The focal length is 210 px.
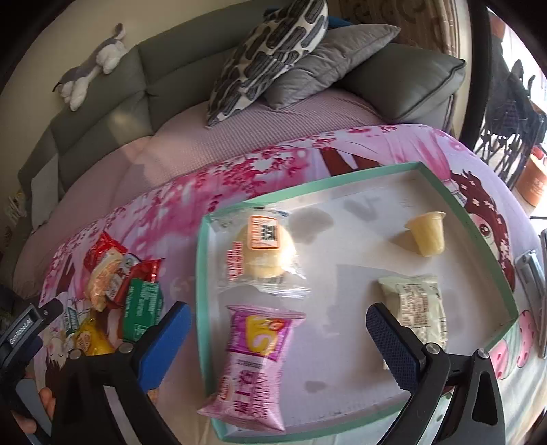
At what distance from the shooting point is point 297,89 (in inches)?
15.12

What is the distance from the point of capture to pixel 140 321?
0.176 meters

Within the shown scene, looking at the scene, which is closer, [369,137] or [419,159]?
[419,159]

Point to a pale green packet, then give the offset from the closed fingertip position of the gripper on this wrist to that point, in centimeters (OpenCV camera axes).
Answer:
(416, 304), offset (11.3, 1.5, 1.1)

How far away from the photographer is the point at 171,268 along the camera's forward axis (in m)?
0.241

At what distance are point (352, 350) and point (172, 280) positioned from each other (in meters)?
0.209

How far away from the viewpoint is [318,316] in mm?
174

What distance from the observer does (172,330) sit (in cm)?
8.4

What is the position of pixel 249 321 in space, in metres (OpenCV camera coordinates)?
(-0.022, 0.060, 0.151)

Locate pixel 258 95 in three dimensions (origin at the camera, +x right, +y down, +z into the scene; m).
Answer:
(-0.045, -0.349, 0.414)

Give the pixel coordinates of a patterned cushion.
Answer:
(267, 51)

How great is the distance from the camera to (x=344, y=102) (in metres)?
0.396

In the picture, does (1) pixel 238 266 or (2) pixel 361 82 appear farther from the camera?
(2) pixel 361 82

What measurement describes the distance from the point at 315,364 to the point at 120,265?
25.6 cm

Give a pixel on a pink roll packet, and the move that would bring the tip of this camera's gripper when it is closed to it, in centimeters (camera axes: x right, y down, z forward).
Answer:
(256, 363), offset (-1.5, 4.5, -0.4)

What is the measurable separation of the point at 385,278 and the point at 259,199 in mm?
155

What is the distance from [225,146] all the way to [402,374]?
1.446 ft

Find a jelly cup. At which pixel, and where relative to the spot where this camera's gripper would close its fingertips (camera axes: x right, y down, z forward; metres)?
[427, 233], offset (0.141, -0.045, 0.034)

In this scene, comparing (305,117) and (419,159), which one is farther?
(305,117)

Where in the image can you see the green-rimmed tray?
(202, 274)

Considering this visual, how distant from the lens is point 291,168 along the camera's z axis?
29.2cm

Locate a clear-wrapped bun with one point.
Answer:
(263,253)

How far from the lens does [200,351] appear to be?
0.147m
